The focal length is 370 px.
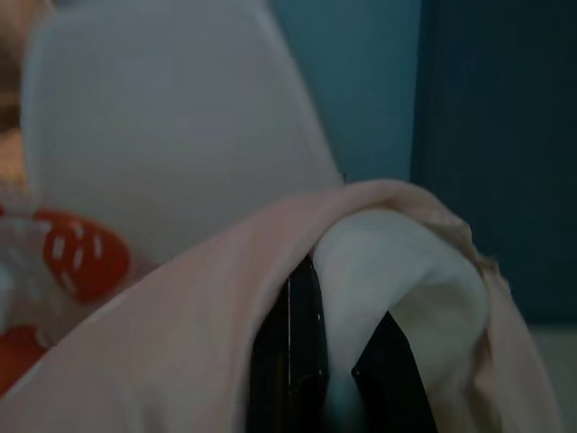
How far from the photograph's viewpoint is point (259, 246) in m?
0.095

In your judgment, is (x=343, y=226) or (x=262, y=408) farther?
(x=343, y=226)

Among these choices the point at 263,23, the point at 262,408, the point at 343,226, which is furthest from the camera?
the point at 263,23

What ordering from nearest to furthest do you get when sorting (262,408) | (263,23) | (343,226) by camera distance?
1. (262,408)
2. (343,226)
3. (263,23)

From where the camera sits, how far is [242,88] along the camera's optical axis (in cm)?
39.3

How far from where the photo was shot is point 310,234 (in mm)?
87

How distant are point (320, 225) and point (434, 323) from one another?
4.3 cm

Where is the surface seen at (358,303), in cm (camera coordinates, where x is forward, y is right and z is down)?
(7.3, 1.4, 1.8)

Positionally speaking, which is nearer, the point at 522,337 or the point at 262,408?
the point at 262,408

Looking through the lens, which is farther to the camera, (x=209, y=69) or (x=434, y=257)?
(x=209, y=69)

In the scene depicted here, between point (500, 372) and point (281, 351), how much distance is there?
0.074 m

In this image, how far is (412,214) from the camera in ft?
0.363

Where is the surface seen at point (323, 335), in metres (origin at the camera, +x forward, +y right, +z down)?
(0.068, 0.006, 0.023)

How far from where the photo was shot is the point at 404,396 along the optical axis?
0.203 feet

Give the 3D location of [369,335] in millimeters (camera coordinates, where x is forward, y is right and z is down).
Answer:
(70, 15, 24)

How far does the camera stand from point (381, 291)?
7.7cm

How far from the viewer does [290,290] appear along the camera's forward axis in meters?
0.076

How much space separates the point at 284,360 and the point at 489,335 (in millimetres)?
69

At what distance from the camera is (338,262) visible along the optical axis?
0.080 meters

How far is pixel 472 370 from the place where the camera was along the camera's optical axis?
10.5cm

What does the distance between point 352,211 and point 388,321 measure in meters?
0.034

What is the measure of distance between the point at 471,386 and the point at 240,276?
7.4 centimetres
